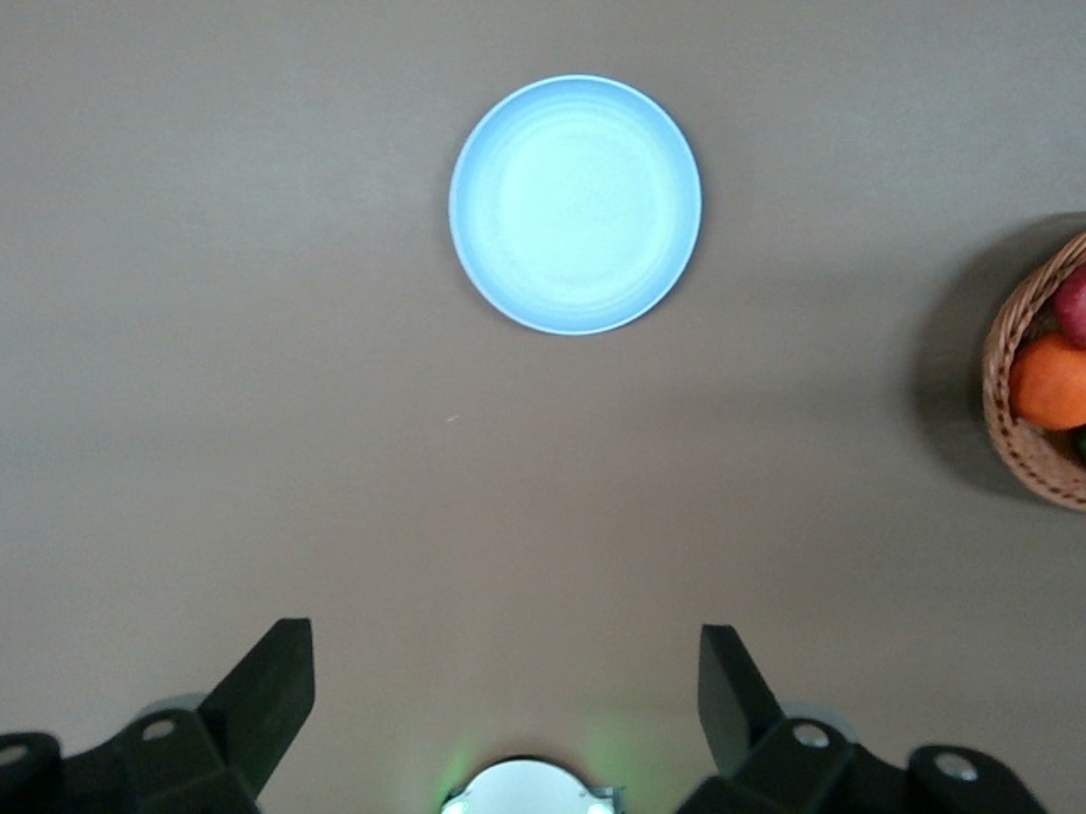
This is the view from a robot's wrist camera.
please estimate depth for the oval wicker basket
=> 53.9cm
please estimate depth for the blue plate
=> 53.7cm
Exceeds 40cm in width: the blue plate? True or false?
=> false
